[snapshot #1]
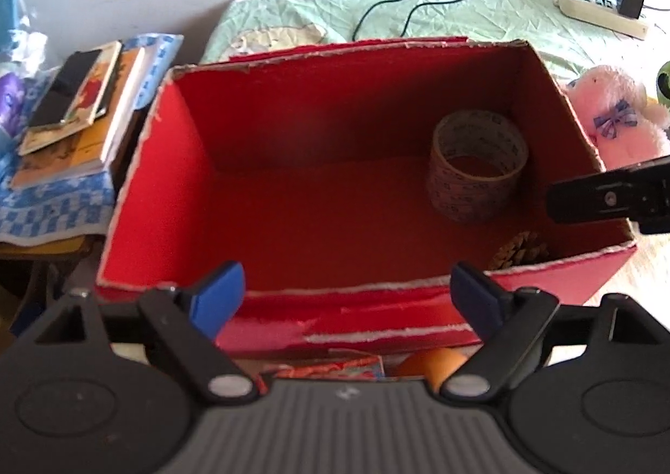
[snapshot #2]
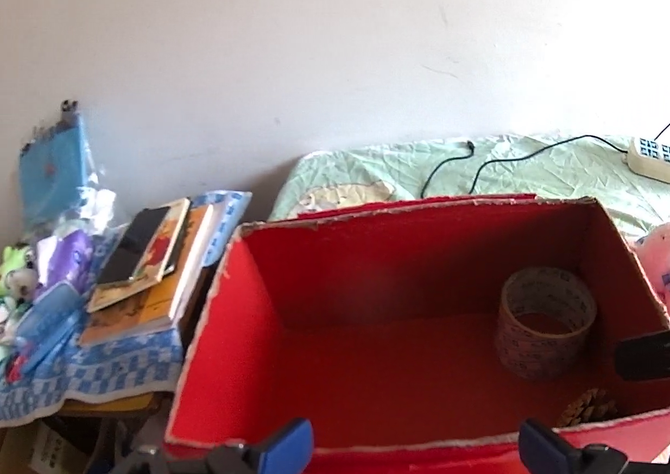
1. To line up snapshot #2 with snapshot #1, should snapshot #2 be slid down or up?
Up.
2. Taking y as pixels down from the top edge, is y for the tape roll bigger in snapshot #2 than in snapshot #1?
Yes.
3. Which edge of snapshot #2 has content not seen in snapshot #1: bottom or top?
Top.
